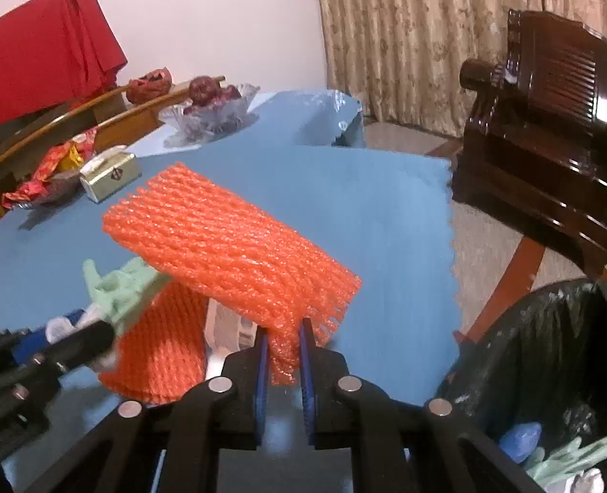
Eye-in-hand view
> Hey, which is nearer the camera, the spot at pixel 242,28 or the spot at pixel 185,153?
The spot at pixel 185,153.
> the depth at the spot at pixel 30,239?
About 44.0 cm.
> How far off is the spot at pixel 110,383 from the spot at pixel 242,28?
About 218.3 cm.
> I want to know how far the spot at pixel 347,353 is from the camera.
About 20.8 cm.
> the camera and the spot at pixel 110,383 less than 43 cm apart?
Yes.
